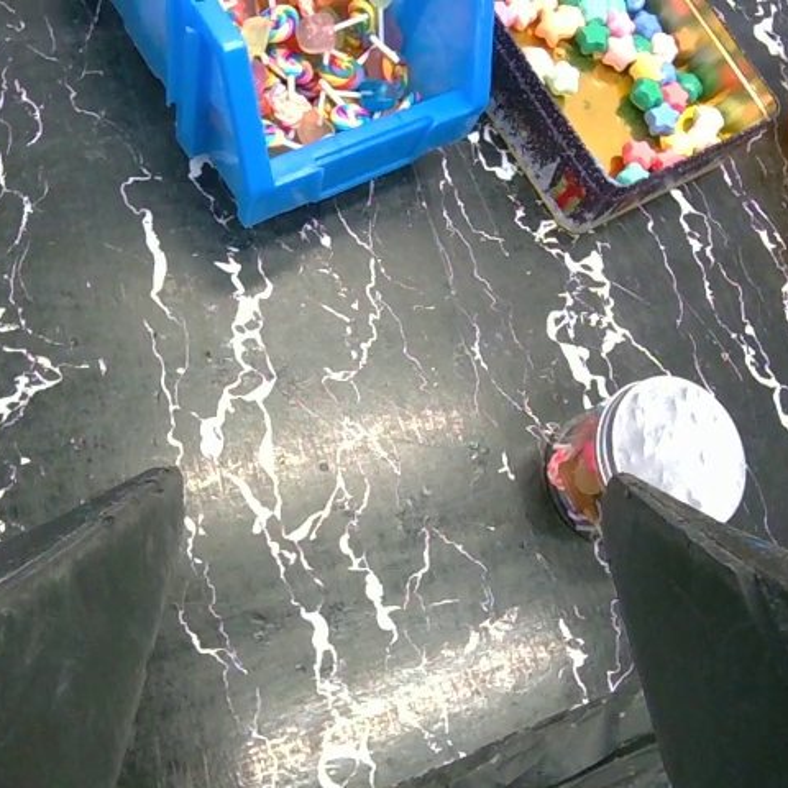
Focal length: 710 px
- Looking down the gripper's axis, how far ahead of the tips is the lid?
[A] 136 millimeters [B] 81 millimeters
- A
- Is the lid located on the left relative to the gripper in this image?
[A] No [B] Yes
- A
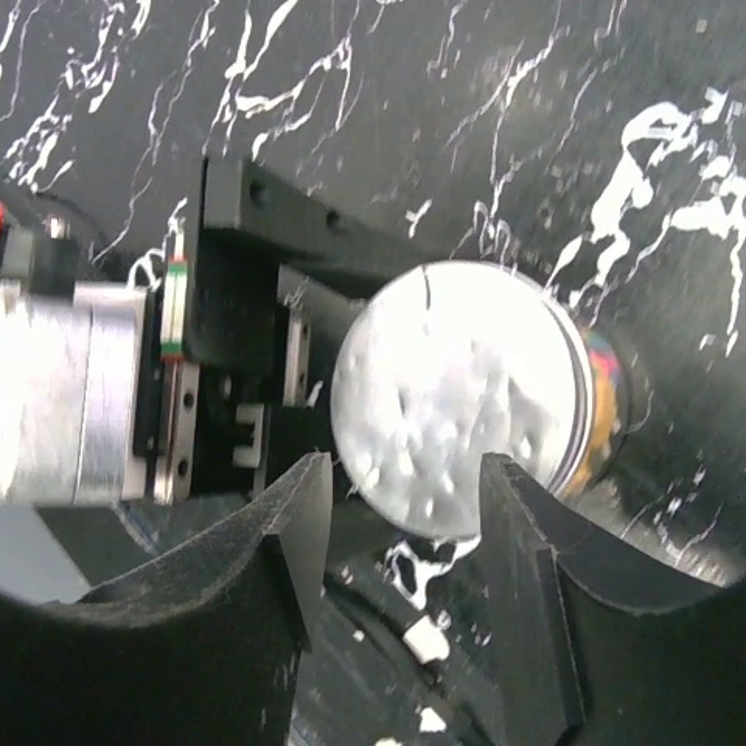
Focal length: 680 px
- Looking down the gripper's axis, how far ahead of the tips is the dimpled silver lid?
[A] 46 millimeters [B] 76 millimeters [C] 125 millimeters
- A
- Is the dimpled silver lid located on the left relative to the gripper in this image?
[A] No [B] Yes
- A
